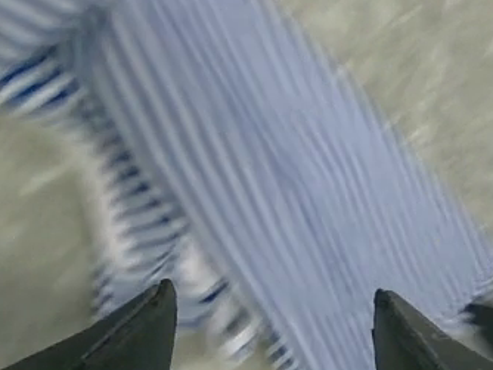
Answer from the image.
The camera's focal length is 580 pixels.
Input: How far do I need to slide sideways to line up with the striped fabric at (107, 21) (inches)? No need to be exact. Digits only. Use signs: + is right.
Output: -4
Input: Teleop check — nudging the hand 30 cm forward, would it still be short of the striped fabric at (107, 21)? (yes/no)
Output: no
